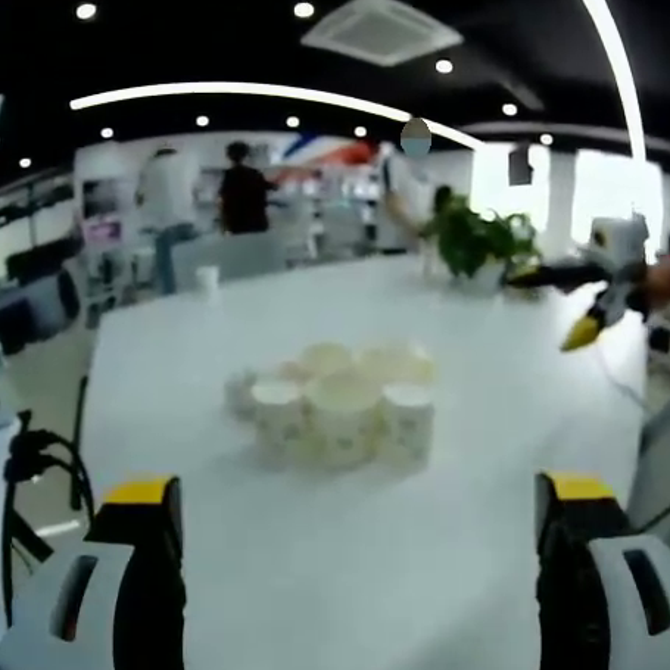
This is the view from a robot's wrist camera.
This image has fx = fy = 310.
In this image, which is closer: the paper cup at (408, 411) or the green plant at (470, 240)?
Options: the paper cup | the green plant
the paper cup
Verify: width of the paper cup at (408, 411) > 8 cm?
Options: No | Yes
No
What is the direct line distance between the paper cup at (408, 411) and the green plant at (470, 240)?
Options: 73.3 cm | 115.3 cm
73.3 cm
